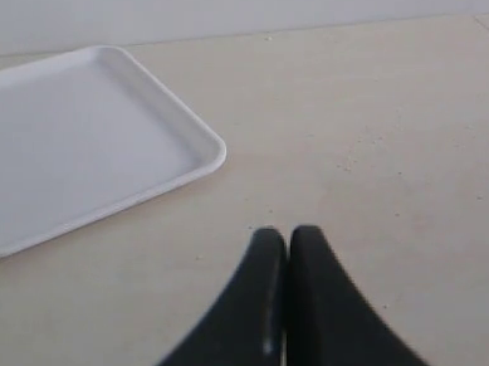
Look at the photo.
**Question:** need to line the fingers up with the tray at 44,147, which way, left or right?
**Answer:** left

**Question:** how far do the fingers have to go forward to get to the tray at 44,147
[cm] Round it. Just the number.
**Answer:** 36

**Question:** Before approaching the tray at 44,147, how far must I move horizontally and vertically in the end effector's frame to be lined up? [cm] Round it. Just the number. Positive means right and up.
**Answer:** [-19, -14]

